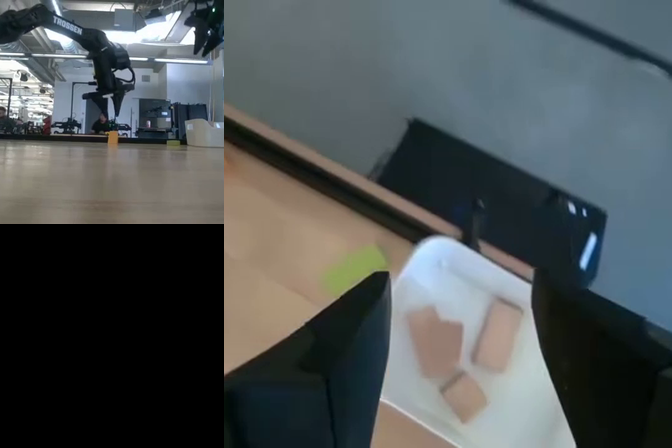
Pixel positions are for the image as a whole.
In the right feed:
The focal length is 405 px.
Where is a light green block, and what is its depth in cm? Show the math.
Location: (356, 267)
Edges: (323, 286), (382, 253)
Size in the image = sqrt((382 - 323)^2 + (286 - 253)^2) = 68 px
Real size ≈ 6.6 cm
Depth = focal length * real size / size in the image = 405 * 6.6 / 68 = 39.3 cm
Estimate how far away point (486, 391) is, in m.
0.385
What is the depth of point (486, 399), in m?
0.374
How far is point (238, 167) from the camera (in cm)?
42.9
